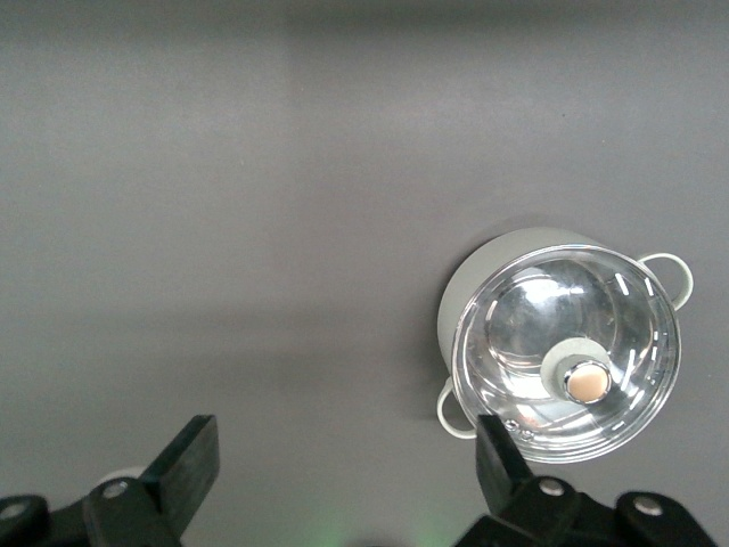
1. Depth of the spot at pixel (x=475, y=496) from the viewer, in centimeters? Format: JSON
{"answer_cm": 66.0}
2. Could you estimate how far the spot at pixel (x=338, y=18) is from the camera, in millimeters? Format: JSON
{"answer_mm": 522}
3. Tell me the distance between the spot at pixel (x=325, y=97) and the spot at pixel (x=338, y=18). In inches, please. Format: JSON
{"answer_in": 3.6}
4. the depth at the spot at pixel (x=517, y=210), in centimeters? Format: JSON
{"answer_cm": 56.4}
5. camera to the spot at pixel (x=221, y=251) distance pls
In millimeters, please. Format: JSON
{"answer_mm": 589}
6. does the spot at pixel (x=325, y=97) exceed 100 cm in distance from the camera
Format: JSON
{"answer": false}
